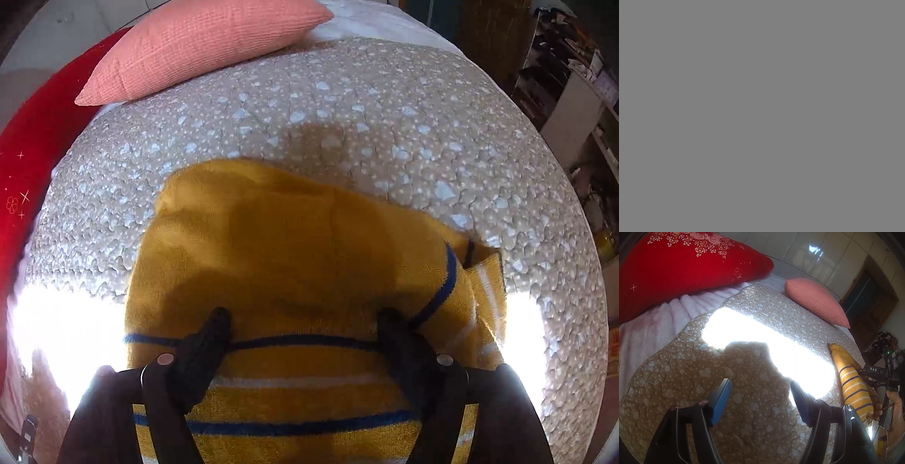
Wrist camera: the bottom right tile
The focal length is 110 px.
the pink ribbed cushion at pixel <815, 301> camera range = 0.448 m.
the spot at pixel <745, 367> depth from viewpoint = 0.179 m.
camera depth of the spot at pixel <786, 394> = 0.175 m.
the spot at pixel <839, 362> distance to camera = 0.270 m.
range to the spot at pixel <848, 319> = 2.377 m.
